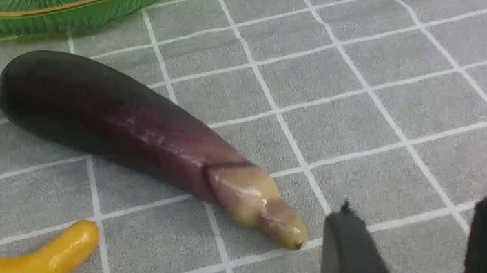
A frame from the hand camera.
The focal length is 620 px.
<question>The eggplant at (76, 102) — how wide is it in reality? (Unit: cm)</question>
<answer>3cm</answer>
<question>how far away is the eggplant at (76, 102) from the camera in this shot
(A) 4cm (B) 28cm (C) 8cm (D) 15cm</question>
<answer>(B)</answer>
